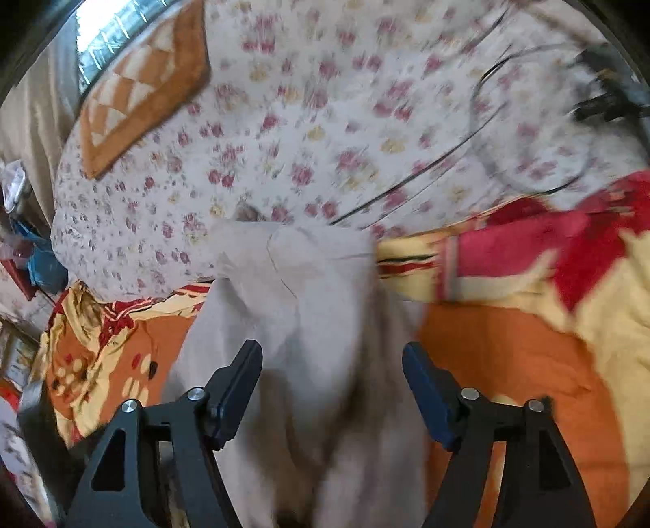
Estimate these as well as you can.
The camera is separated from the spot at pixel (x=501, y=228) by 23.4 centimeters.
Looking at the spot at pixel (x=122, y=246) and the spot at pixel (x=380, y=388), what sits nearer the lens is the spot at pixel (x=380, y=388).
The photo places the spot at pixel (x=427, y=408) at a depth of 7.7 centimeters.
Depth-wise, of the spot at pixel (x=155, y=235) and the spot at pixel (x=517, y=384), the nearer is the spot at pixel (x=517, y=384).
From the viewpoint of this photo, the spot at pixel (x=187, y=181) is 34.3 centimeters away.
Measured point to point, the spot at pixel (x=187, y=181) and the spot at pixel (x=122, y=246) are 25.1 centimeters apart.
